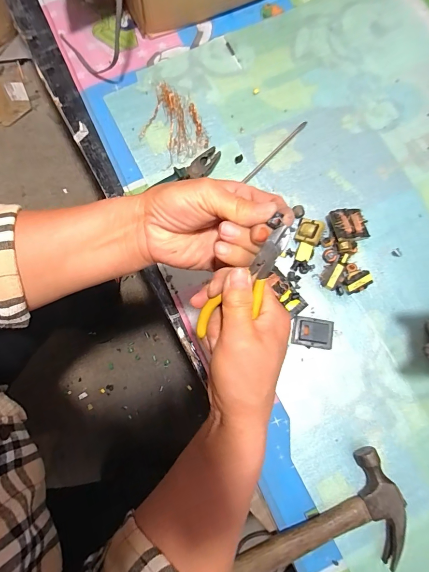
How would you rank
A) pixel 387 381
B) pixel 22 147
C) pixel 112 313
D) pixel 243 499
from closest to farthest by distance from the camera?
pixel 243 499 → pixel 387 381 → pixel 112 313 → pixel 22 147

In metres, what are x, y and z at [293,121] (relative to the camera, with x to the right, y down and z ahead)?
(0.138, -0.285, 0.565)

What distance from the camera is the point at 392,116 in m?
0.566

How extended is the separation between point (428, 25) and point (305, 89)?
27.2cm

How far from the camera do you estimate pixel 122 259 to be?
0.271 meters

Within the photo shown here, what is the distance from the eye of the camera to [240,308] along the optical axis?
234 mm

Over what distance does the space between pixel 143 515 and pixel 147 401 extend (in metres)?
0.495

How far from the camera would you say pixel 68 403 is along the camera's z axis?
730mm

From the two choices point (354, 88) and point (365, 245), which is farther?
point (354, 88)

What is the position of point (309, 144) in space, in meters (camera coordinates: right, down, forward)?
(0.163, -0.242, 0.555)

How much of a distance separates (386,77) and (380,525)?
0.707 metres

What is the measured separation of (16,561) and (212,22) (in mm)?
795

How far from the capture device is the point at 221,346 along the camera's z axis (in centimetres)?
23.1

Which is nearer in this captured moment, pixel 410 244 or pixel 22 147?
pixel 410 244

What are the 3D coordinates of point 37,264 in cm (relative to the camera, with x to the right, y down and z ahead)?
(-14.3, -1.7, 26.5)

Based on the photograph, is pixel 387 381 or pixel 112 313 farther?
pixel 112 313

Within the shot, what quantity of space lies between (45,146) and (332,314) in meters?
0.866

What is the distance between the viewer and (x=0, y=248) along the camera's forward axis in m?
0.257

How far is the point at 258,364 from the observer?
0.224 m

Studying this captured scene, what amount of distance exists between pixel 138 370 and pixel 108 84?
58.2 cm

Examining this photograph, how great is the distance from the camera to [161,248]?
0.263 metres

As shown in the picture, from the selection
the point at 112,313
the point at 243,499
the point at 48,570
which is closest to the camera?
the point at 243,499

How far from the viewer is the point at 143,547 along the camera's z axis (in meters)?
0.233
